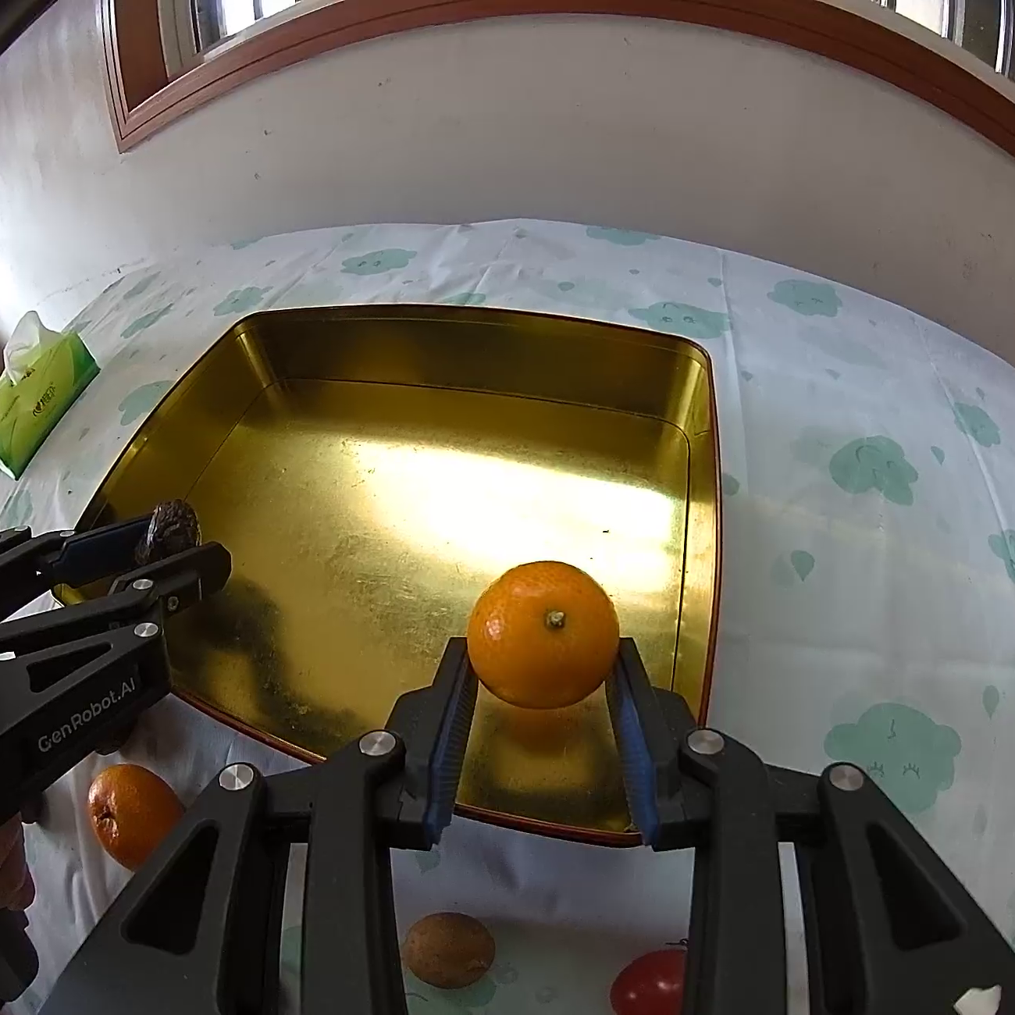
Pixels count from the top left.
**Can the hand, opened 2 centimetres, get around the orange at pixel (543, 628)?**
no

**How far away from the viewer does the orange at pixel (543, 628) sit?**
0.097 metres

